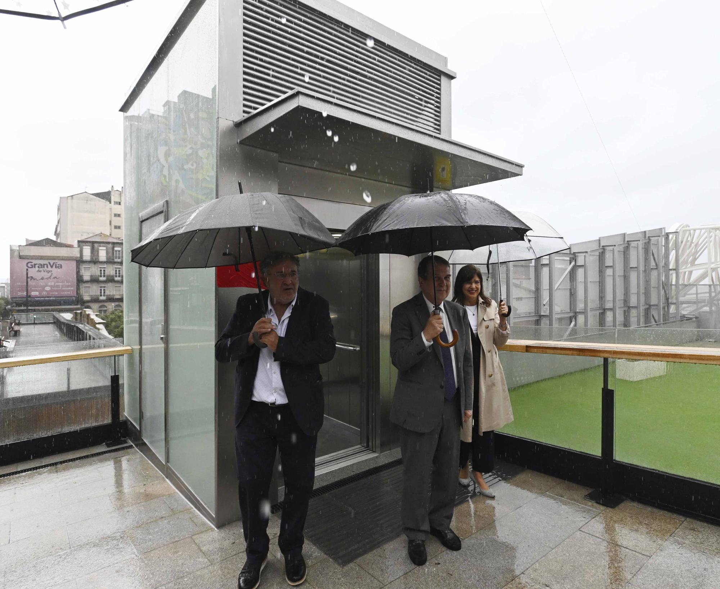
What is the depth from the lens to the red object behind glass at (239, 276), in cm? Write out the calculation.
Opposite edges: (215, 277), (255, 277)
Real span parallel to the image plane ≈ 30.4 cm
Apparent span = 255 − 215 = 40 px
Focal length ≈ 420 px
Depth = focal length × real span / apparent span = 420 × 30.4 / 40 = 319.2 cm
